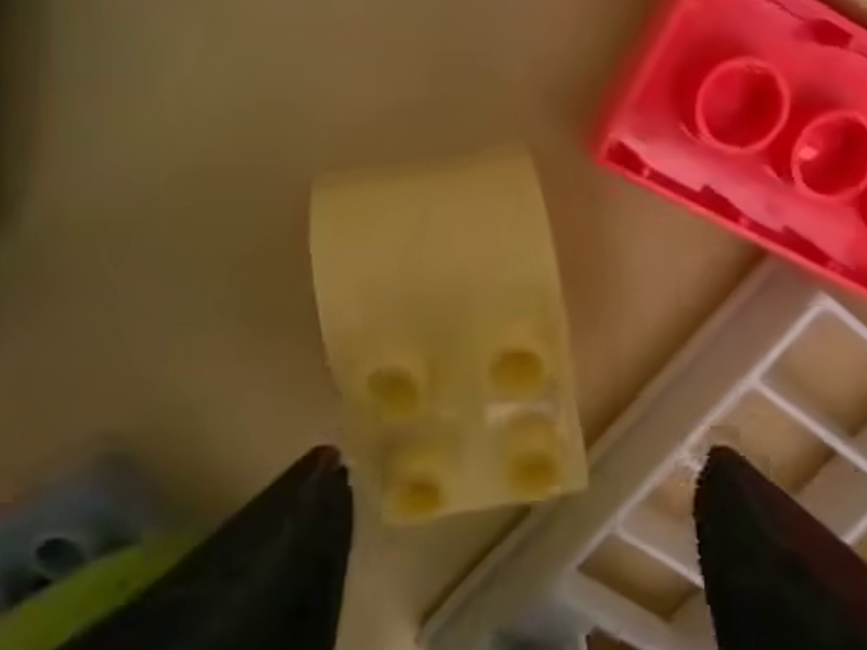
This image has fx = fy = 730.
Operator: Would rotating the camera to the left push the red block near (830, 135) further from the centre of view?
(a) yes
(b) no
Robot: (a)
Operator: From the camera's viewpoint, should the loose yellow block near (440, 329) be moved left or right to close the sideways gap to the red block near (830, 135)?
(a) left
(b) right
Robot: (b)
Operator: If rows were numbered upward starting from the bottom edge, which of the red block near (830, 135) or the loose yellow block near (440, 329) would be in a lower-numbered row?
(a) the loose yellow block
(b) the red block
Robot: (a)
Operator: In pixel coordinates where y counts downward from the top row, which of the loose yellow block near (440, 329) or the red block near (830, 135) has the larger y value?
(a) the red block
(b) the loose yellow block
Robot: (b)
